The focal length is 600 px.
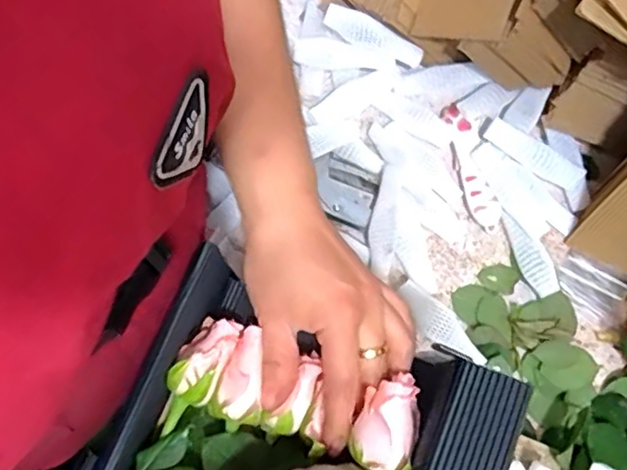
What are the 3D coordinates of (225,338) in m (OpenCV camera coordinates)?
(-0.050, 0.059, 0.342)

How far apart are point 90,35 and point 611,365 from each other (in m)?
0.49

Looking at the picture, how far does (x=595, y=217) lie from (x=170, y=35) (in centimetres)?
43.4

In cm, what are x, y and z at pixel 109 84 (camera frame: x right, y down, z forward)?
(-6.3, -4.6, 18.6)

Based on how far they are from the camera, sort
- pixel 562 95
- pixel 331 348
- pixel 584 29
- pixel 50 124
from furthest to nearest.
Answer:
pixel 562 95 → pixel 584 29 → pixel 331 348 → pixel 50 124

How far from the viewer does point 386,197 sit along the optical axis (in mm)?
493

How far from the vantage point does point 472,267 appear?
525 millimetres

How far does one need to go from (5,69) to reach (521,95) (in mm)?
469

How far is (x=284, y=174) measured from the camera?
34.0 cm

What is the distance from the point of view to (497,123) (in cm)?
52.7

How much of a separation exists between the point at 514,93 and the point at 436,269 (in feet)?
0.57

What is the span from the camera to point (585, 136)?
1.742 ft

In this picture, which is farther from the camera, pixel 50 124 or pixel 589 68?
pixel 589 68

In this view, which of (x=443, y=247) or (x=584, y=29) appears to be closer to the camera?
(x=584, y=29)

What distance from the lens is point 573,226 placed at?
53.4cm

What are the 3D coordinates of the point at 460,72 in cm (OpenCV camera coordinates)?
(13.3, -14.7, 54.6)

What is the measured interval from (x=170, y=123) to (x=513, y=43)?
1.147ft

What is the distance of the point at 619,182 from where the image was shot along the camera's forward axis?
49.3cm

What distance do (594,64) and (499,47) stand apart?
0.08 m

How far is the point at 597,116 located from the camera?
51.2 centimetres

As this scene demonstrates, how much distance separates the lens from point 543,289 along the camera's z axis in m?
0.50

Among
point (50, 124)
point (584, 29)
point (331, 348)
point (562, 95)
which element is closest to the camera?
point (50, 124)

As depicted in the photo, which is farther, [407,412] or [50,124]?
[407,412]
